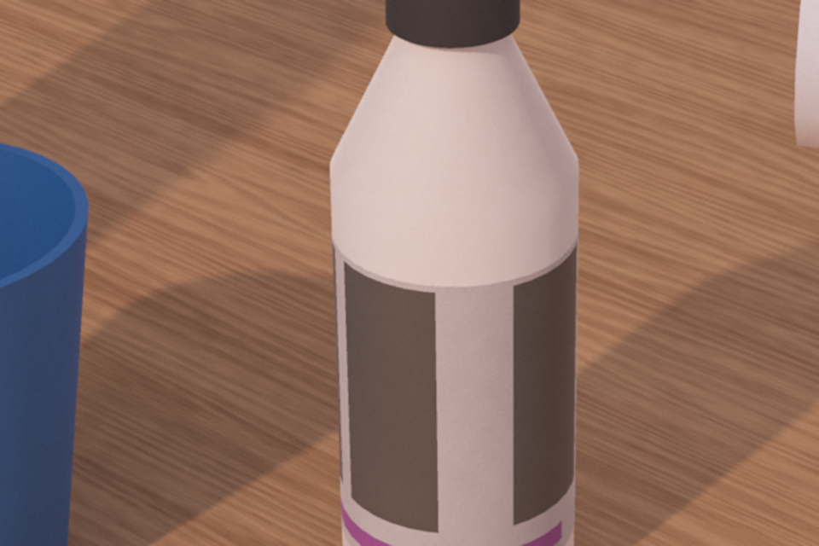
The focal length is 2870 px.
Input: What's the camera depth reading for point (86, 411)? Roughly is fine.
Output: about 78 centimeters
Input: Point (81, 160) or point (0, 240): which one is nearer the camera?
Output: point (0, 240)
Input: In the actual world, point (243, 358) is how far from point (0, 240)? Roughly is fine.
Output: about 12 centimeters
